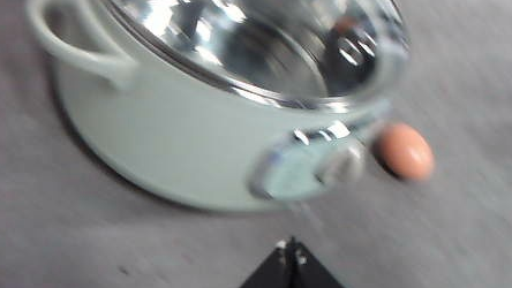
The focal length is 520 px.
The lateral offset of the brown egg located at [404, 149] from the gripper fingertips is 0.107m to the right.
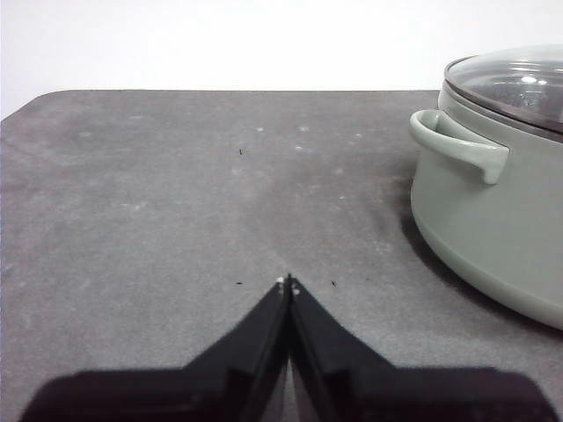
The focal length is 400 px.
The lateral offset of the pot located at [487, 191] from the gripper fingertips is 0.125m to the right.
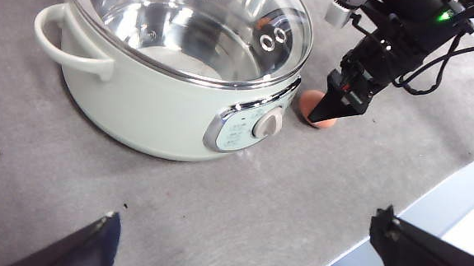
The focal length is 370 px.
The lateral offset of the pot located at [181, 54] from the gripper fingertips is 0.086m to the left.
